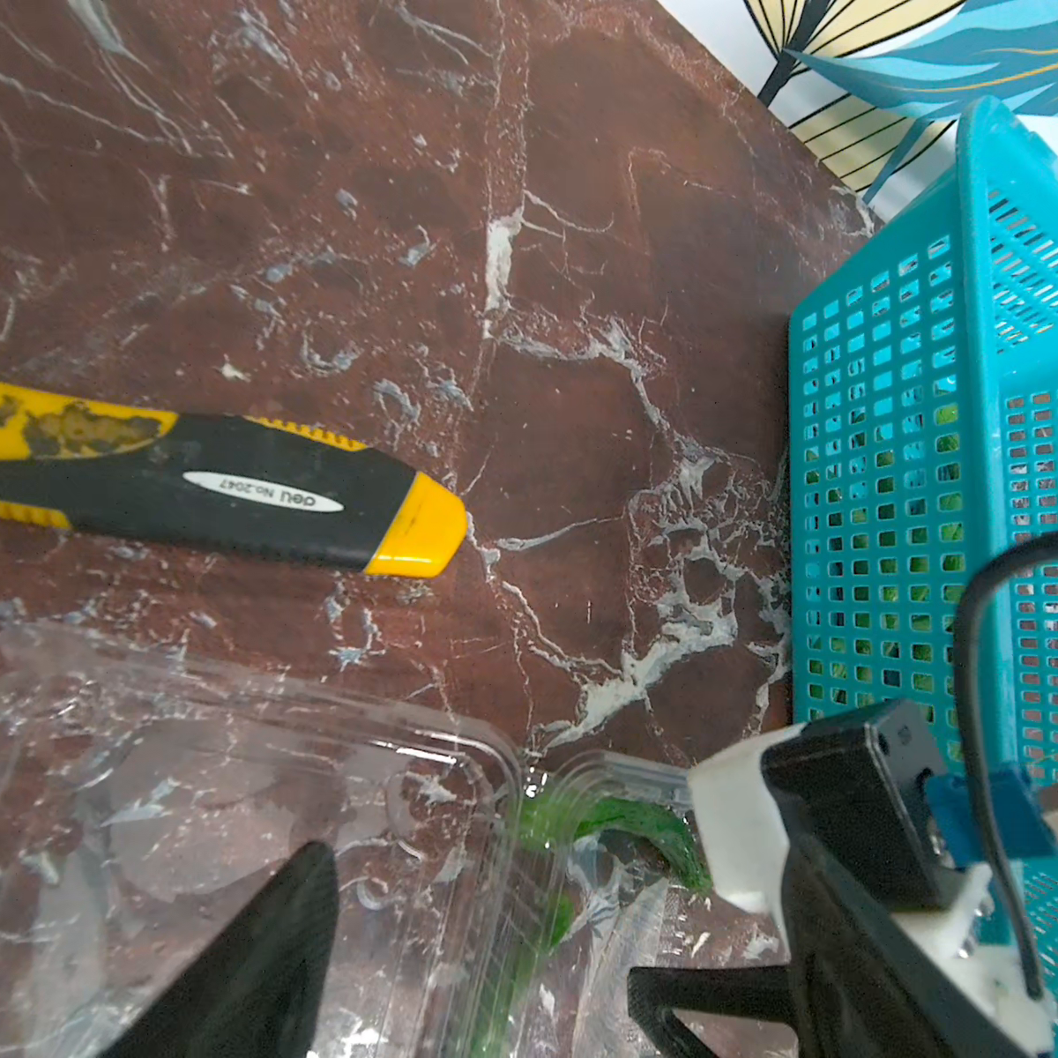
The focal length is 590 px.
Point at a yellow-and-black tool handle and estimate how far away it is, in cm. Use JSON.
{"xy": [261, 487], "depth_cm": 15.5}
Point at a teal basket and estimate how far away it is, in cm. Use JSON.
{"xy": [984, 354], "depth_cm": 21.3}
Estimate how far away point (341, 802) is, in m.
0.179
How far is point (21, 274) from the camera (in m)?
0.148
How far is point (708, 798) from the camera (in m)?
0.142
